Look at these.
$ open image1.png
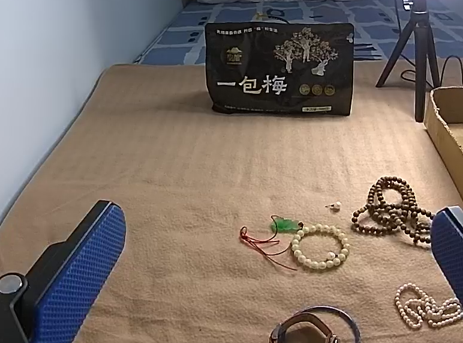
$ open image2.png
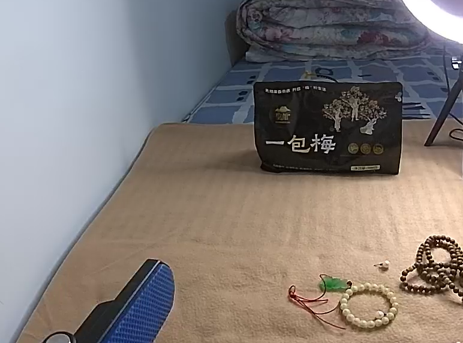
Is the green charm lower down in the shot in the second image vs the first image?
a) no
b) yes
b
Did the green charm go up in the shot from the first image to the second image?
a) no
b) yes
a
